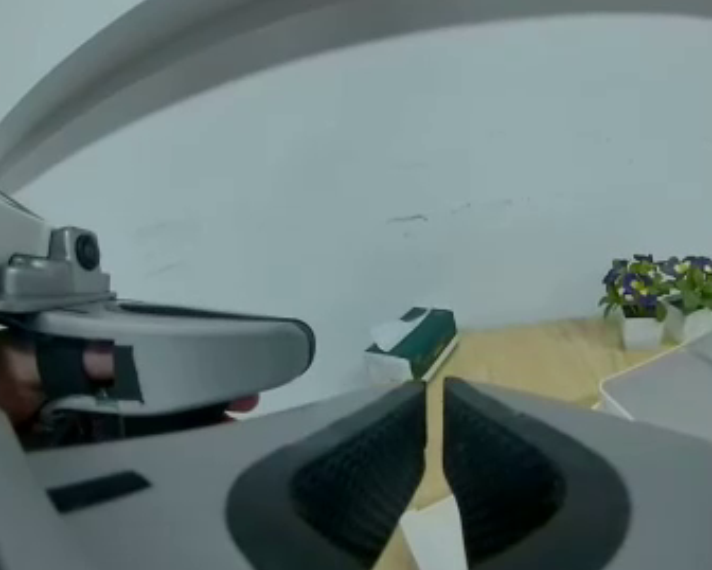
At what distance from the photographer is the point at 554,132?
0.451m

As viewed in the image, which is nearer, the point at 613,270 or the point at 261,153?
the point at 613,270

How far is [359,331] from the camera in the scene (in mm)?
694

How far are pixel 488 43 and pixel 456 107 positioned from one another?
13.3cm

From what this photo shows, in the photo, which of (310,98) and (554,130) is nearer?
(554,130)

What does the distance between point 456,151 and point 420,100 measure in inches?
4.48

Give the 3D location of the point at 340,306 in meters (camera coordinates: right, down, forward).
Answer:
(-0.033, 0.044, 0.686)

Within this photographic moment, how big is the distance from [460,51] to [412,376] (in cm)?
55.0

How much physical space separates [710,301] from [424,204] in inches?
19.97

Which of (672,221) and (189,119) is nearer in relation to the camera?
(672,221)

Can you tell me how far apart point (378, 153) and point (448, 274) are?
0.872ft

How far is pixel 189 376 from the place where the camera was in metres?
0.109

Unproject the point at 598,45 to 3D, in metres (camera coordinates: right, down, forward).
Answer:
(0.420, -0.427, 0.364)

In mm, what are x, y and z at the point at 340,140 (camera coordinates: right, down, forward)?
(-38, -265, 565)

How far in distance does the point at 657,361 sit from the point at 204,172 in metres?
0.853

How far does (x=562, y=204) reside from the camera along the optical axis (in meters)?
0.492

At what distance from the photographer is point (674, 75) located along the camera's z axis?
33.0 cm

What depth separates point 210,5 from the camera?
18.95 inches

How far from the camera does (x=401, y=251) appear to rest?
1.998 ft

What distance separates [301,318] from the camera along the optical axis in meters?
0.722

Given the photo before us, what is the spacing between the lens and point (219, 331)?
117 millimetres
